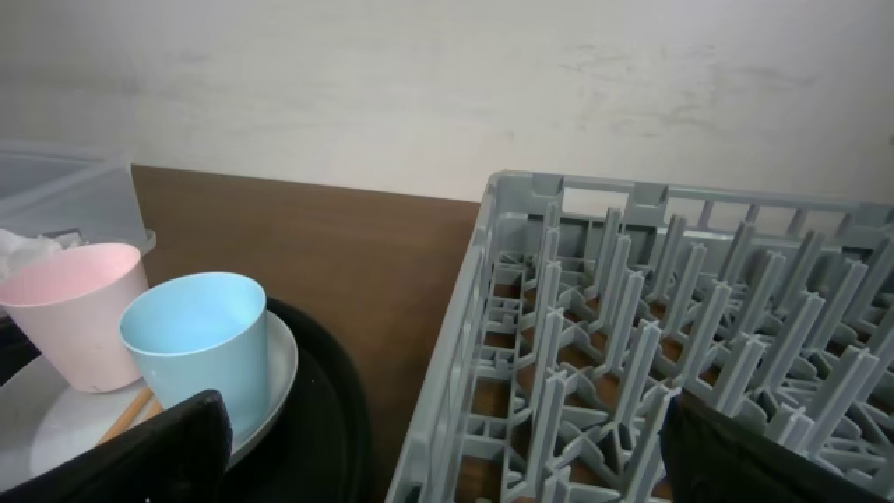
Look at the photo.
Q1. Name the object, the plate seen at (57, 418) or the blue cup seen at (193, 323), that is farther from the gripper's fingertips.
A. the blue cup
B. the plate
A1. B.

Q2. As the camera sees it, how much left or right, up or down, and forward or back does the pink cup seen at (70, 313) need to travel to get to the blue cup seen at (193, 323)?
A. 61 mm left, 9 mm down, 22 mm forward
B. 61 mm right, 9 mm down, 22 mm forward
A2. B.

